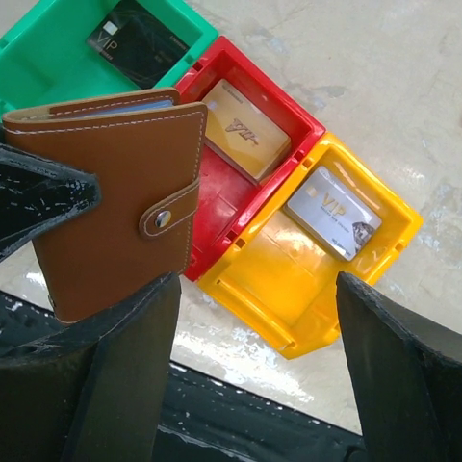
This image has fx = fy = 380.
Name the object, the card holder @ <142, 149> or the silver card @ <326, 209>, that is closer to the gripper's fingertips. The card holder.
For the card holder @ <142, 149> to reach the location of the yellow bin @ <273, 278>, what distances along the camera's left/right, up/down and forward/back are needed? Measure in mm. 62 mm right, 79 mm down and 241 mm forward.
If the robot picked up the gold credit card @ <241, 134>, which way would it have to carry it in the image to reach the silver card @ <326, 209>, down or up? Down.
